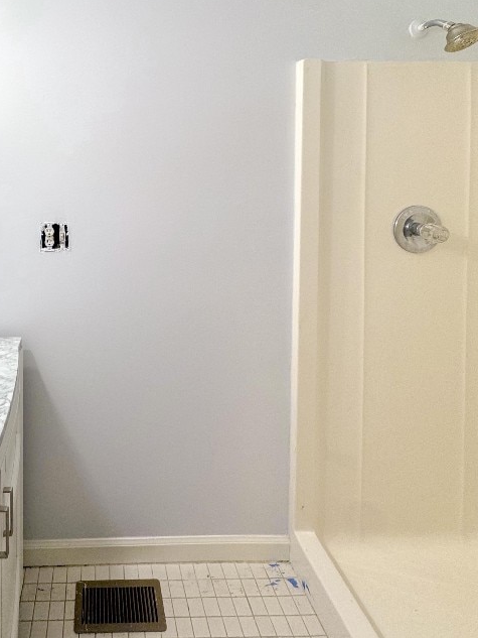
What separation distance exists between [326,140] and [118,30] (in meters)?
0.75

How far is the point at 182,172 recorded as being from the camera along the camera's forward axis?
8.12 feet

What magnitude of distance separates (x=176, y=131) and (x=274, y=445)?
1095 millimetres

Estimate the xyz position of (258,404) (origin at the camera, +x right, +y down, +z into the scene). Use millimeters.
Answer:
(65, 290, 2581)

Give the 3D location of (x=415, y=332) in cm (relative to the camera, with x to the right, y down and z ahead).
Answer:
(58, 4, 253)

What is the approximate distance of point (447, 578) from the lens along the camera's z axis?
2.32 meters

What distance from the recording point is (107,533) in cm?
255

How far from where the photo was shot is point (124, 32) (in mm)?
2406

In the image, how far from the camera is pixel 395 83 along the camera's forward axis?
247 centimetres

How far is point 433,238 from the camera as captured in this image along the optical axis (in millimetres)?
2423

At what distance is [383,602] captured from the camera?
84.6 inches

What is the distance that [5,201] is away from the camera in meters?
2.40

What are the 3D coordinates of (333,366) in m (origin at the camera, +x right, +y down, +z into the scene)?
(0.31, 0.16, 2.52)

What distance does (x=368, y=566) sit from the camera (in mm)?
2391

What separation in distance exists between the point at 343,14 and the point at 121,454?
5.28ft

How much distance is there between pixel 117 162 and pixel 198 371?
28.7 inches

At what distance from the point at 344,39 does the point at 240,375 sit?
3.77 feet

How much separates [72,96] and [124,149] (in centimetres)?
23
